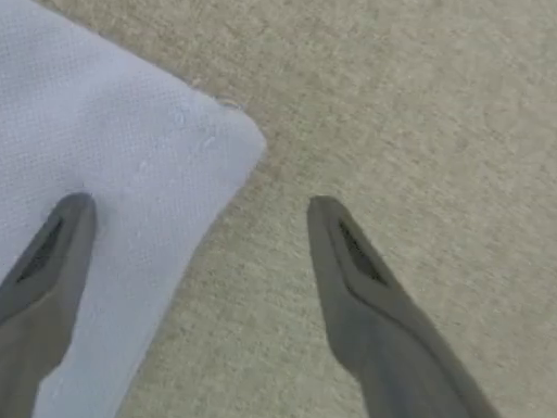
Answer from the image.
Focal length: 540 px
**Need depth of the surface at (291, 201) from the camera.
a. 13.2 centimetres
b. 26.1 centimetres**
a

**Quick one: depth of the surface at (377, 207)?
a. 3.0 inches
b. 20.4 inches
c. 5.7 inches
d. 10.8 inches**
c

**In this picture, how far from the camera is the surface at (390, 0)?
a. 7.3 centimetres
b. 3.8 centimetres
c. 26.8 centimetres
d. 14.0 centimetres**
d

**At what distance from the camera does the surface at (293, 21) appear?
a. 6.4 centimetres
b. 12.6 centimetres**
b

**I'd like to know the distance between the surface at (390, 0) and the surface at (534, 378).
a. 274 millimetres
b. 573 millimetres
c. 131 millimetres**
c

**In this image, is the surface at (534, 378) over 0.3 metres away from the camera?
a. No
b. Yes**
a

